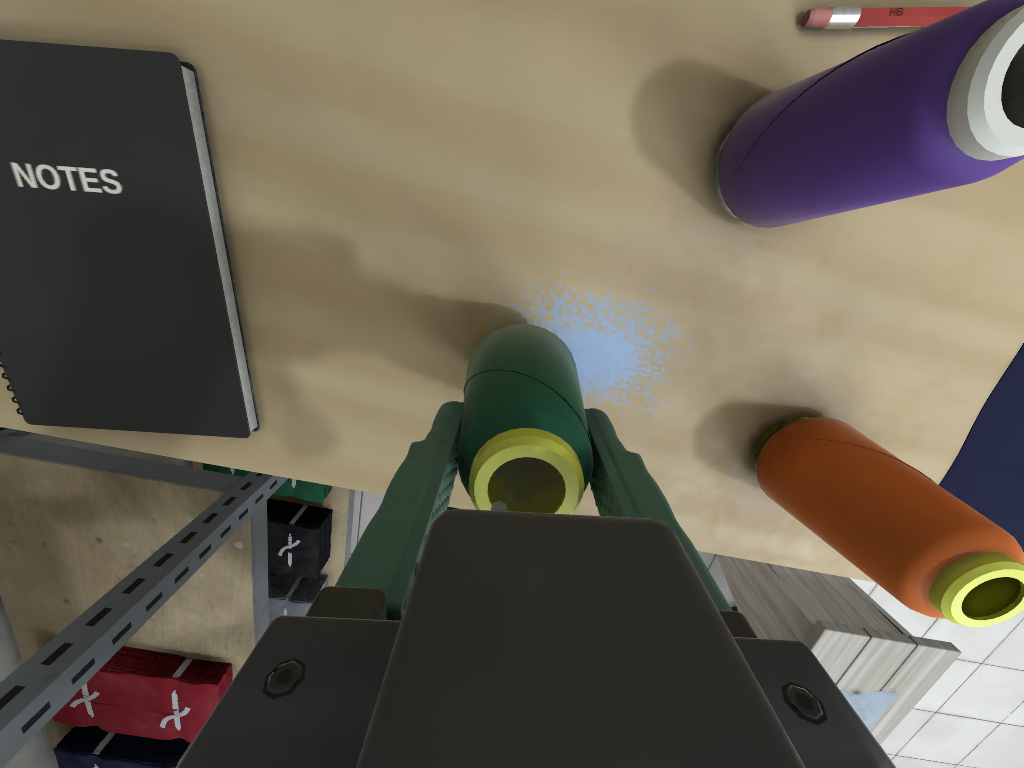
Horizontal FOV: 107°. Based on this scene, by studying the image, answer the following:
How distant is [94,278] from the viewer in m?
0.219

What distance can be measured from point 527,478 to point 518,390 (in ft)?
0.142

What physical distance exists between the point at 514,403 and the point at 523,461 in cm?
5.4

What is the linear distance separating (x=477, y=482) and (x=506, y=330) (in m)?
0.099

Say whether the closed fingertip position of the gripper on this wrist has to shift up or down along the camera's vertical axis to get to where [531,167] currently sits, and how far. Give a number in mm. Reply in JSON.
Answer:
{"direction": "up", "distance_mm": 136}

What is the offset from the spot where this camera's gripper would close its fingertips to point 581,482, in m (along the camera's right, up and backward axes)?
(0.016, -0.013, 0.053)

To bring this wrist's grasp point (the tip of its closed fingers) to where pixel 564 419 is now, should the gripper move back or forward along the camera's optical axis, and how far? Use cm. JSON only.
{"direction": "back", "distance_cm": 4.8}

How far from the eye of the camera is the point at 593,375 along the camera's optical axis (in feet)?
0.814

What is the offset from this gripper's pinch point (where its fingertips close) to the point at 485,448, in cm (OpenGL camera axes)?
(-1.3, -0.2, 5.4)

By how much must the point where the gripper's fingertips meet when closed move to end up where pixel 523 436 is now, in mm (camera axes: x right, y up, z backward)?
(-1, 2, 57)

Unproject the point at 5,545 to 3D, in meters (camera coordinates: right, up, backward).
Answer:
(-0.845, -0.269, -0.630)

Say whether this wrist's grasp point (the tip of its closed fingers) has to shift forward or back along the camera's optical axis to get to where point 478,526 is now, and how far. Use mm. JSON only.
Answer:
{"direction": "back", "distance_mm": 122}

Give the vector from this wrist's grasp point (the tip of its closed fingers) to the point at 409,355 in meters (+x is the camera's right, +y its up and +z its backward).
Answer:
(-0.071, 0.036, -0.078)

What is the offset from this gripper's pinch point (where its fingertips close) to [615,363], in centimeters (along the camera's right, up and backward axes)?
(6.2, 3.0, -7.7)

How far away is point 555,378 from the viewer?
5.72 inches

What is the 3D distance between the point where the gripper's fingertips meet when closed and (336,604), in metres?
0.109

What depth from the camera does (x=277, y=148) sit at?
0.206m

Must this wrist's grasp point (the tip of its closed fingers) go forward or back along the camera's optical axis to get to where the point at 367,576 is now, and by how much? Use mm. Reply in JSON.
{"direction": "back", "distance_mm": 92}

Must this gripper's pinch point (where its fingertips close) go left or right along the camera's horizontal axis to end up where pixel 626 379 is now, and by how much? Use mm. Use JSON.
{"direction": "right", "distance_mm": 71}

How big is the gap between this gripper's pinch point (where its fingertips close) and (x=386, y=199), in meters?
0.151
